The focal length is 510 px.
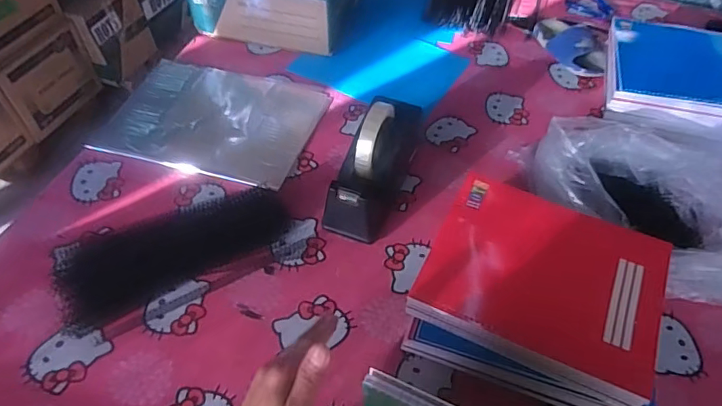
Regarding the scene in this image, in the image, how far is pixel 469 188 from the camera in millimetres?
636

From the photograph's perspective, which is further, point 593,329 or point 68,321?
point 68,321

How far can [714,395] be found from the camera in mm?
578

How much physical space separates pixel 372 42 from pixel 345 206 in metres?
0.480

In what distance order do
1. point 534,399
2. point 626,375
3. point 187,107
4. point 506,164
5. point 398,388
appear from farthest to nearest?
point 187,107 → point 506,164 → point 534,399 → point 626,375 → point 398,388

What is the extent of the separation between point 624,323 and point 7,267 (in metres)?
0.742

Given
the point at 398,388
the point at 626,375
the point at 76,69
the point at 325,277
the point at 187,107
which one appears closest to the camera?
the point at 398,388

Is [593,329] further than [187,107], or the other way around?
[187,107]

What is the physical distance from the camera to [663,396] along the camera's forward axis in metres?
0.573

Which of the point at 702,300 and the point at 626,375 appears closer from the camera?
the point at 626,375

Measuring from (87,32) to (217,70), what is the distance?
138.4 centimetres

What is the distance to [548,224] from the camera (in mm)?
599

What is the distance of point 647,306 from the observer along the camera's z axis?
1.762 ft

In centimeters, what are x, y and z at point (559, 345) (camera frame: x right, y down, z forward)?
(20.3, 14.5, 51.3)

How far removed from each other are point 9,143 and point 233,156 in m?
1.476

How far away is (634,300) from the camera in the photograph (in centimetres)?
54.0

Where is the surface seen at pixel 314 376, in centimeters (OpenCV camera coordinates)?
(-3.8, 14.6, 43.1)

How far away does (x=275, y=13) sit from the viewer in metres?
0.943

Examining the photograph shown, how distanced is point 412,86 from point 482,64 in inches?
6.55

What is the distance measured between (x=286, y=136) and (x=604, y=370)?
1.893 feet

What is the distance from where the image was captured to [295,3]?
2.979ft

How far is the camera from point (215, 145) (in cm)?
83.9

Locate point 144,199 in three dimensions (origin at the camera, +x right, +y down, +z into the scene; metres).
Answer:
(-0.312, -0.005, 0.756)
